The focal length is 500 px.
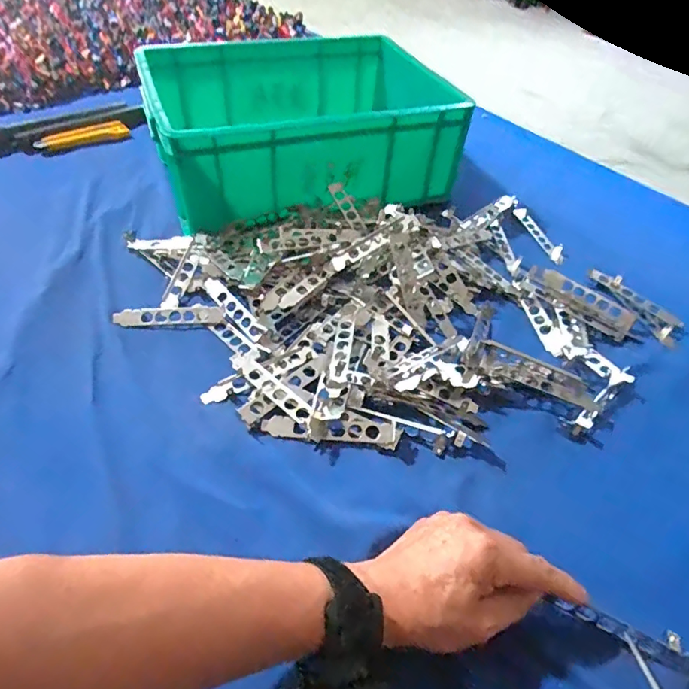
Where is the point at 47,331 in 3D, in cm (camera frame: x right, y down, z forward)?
(-31.7, -1.4, 53.1)

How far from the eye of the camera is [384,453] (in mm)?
444

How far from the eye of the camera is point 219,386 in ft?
1.572

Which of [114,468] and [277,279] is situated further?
[277,279]

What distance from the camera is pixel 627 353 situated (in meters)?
0.552

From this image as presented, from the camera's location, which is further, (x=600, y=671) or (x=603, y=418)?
(x=603, y=418)

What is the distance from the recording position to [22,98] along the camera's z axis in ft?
2.965

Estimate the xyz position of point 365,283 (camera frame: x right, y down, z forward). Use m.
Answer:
(0.025, -0.071, 0.584)

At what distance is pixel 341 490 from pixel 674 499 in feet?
0.968

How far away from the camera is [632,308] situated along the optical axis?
0.597 meters

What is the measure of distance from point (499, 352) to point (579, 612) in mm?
238

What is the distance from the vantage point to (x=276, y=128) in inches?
23.03

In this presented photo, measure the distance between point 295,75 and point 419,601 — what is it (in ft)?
2.622

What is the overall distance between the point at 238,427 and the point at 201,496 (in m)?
0.067

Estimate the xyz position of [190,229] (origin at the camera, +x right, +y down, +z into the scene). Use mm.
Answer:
(-199, -148, 641)

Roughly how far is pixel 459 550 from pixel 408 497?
4.12 inches

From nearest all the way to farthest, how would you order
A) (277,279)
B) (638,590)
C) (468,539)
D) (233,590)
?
(233,590) → (468,539) → (638,590) → (277,279)

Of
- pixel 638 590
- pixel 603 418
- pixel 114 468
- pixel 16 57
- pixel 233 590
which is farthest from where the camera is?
pixel 16 57

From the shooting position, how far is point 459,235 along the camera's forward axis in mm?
659

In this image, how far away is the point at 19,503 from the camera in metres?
0.405

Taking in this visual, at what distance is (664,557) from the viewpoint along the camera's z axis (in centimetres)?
39.9

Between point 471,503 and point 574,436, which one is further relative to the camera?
point 574,436

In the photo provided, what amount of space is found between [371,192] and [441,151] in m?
0.110
